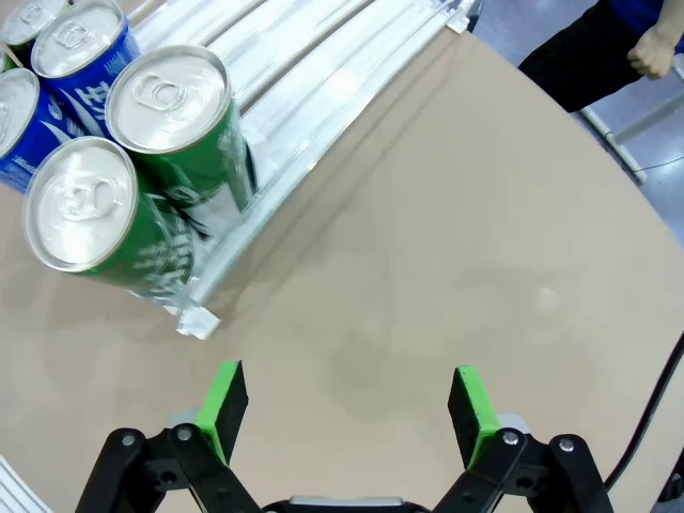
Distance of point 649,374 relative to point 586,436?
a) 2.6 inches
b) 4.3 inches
b
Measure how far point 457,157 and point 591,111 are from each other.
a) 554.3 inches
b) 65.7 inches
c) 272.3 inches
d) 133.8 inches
b
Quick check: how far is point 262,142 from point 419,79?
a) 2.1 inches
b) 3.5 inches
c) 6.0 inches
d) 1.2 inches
c
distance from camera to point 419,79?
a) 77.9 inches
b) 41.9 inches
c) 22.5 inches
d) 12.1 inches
d
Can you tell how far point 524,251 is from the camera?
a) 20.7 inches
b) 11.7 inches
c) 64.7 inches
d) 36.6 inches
b
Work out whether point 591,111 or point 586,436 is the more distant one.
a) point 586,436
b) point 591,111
b
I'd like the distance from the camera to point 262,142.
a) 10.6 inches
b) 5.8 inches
a
